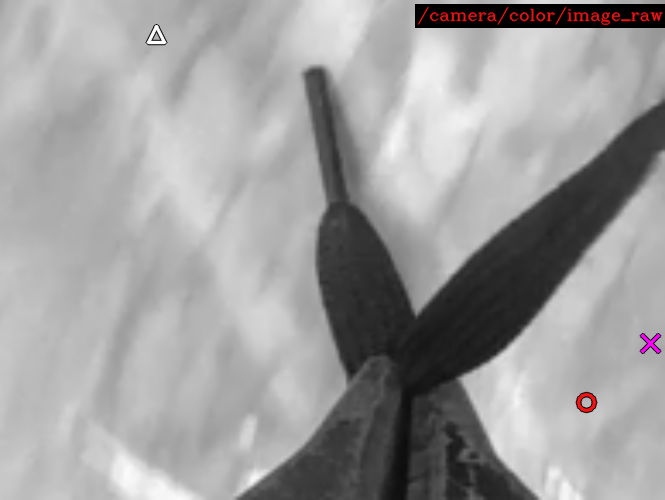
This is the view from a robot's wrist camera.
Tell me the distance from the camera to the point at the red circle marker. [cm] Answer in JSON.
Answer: {"answer_cm": 16.8}
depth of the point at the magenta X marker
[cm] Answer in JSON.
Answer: {"answer_cm": 16.7}
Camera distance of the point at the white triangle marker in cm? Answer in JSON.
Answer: {"answer_cm": 15.0}
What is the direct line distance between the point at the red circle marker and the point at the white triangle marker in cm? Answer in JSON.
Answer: {"answer_cm": 8.2}
